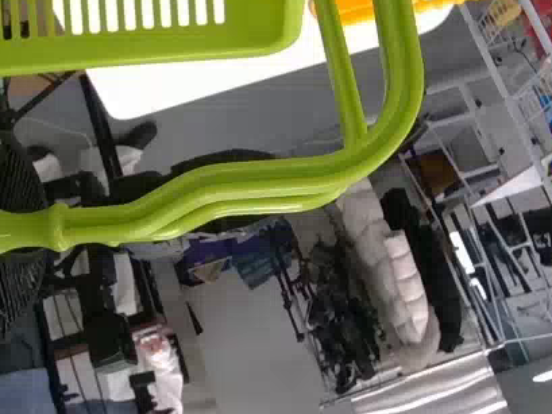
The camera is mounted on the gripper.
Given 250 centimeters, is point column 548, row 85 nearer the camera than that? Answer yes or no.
Yes.

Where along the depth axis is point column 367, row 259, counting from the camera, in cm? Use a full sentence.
The camera is separated from point column 367, row 259 by 342 centimeters.

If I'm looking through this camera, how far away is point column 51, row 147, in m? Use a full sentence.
Measured from the camera, point column 51, row 147 is 2.28 meters away.

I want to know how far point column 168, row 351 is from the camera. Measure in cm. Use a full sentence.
Point column 168, row 351 is at a depth of 199 centimeters.

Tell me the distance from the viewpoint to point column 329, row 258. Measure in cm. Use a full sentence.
The estimated depth of point column 329, row 258 from the camera is 319 centimeters.

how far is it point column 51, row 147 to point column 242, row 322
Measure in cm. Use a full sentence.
The estimated distance from point column 242, row 322 to point column 51, row 147 is 302 centimeters.

